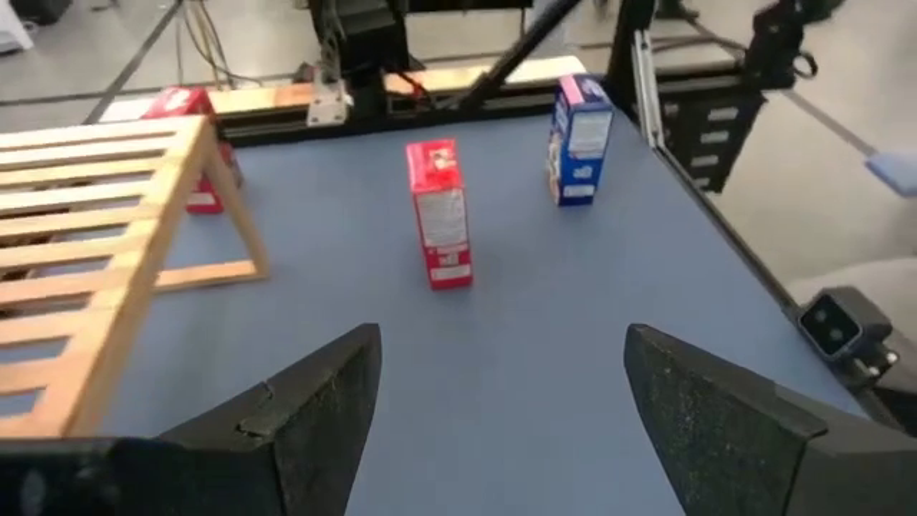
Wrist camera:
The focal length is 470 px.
So how long's the red box @ <434, 172>? ~13.3cm.
How wide is the red box @ <434, 172>, for grasping purposes? ~3.8cm.
depth of the blue cereal box @ <581, 122> ~44.7cm.
